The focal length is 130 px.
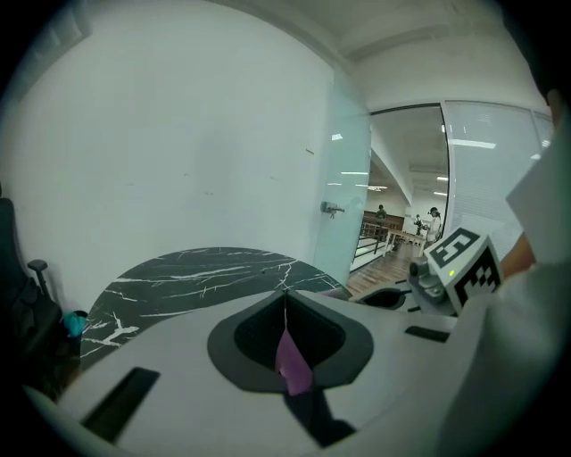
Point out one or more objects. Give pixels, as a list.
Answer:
- cloth (291, 358)

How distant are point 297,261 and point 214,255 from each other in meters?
0.398

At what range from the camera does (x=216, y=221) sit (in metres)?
0.669

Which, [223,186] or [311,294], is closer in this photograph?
[311,294]

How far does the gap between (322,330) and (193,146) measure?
31.44 inches

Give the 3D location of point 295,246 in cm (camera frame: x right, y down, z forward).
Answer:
(8.2, 15.4, 101.2)

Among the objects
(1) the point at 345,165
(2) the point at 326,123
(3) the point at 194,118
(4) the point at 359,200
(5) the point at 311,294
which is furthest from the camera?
(4) the point at 359,200

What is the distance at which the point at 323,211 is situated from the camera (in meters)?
0.895

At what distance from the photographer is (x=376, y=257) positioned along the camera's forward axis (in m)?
2.755

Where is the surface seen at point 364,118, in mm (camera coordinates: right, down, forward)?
(927, -1268, 1179)

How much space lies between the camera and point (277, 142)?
0.763m

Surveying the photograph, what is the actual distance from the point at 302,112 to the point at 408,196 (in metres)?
4.771

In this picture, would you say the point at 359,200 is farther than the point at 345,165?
Yes

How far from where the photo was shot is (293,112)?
76.1 centimetres

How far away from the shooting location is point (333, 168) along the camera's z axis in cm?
104.7

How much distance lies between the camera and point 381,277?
2.037m

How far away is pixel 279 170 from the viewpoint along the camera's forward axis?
0.819 m

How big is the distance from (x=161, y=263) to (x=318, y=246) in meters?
1.025
